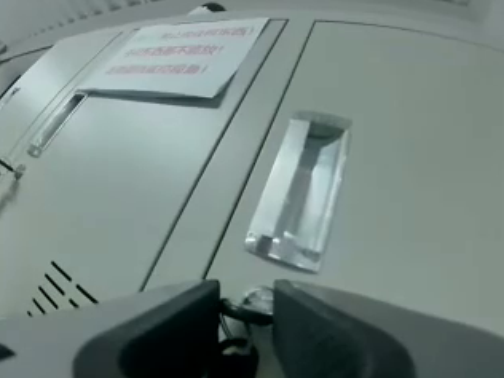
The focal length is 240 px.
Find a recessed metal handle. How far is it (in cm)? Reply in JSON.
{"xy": [291, 225], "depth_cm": 12.7}
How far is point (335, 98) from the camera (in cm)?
17.1
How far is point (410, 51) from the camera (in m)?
0.184
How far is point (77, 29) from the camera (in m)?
1.809
